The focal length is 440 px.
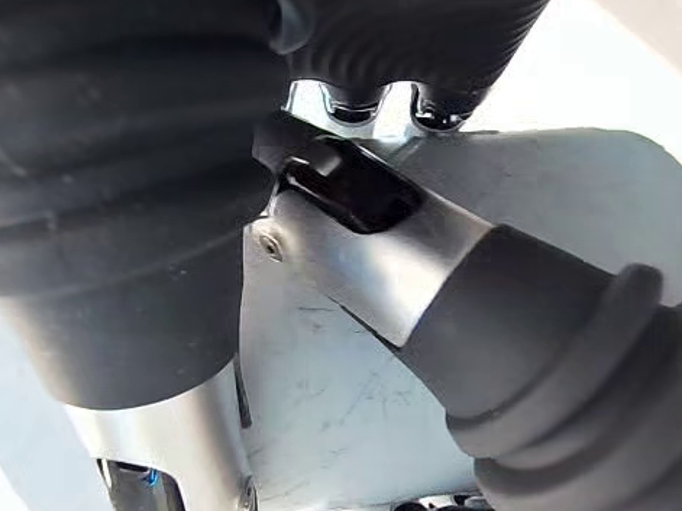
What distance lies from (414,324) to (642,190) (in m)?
0.098

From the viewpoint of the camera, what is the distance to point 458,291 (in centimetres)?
7.1

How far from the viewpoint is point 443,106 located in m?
0.115

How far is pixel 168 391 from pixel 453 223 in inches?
2.11

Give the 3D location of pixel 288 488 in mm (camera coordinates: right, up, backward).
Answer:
(-12, -52, -93)

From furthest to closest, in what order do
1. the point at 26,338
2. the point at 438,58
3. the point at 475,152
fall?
the point at 475,152
the point at 438,58
the point at 26,338

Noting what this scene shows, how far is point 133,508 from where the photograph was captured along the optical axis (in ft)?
0.233

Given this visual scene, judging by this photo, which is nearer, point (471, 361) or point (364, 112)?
point (471, 361)

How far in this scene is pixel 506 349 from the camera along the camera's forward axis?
67 millimetres

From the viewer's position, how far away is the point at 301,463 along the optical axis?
0.306ft

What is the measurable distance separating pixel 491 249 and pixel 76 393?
0.224 feet

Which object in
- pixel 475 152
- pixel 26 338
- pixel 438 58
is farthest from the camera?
pixel 475 152

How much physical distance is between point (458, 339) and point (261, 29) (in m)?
0.051

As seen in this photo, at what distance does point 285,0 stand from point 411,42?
0.037 meters

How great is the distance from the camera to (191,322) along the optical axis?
62mm

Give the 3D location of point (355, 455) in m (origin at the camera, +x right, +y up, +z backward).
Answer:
(0.003, -0.046, -0.097)

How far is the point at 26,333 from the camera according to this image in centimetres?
5.8

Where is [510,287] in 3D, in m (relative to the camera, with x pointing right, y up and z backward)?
(0.025, -0.005, -0.069)

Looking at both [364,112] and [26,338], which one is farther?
[364,112]

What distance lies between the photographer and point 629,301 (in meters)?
0.064

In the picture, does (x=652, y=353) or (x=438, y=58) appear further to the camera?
(x=438, y=58)

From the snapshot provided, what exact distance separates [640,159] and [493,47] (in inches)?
2.91

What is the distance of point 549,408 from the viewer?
6.3 centimetres
